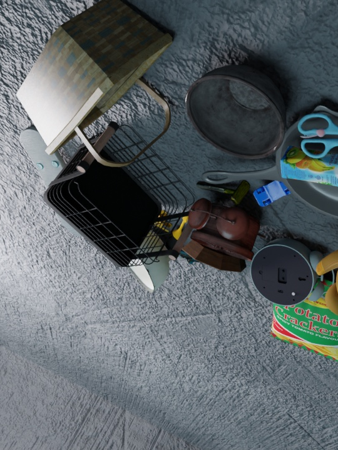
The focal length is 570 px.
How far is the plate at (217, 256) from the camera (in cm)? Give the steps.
Edge pixels: (184, 246), (243, 270)
Actual size parallel to the image plane ~ 12.4 cm
Size in pixels = sqrt((243 - 184)**2 + (270 - 246)**2) = 64 px
Depth = focal length * actual size / size in pixels = 570 * 12.4 / 64 = 110.4 cm
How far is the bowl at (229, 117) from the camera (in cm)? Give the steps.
Edge pixels: (186, 111), (285, 111)
Actual size parallel to the image plane ~ 13.7 cm
Size in pixels = 285 - 186 = 99 px
Depth = focal length * actual size / size in pixels = 570 * 13.7 / 99 = 78.9 cm
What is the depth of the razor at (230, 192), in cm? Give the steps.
Edge pixels: (197, 186), (249, 185)
Actual size parallel to the image plane ~ 9.2 cm
Size in pixels = sqrt((249 - 197)**2 + (186 - 185)**2) = 52 px
Depth = focal length * actual size / size in pixels = 570 * 9.2 / 52 = 100.8 cm
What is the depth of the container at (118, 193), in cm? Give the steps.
Edge pixels: (73, 156), (171, 254)
Actual size parallel to the image plane ~ 24.7 cm
Size in pixels = sqrt((171 - 73)**2 + (254 - 156)**2) = 139 px
Depth = focal length * actual size / size in pixels = 570 * 24.7 / 139 = 101.3 cm
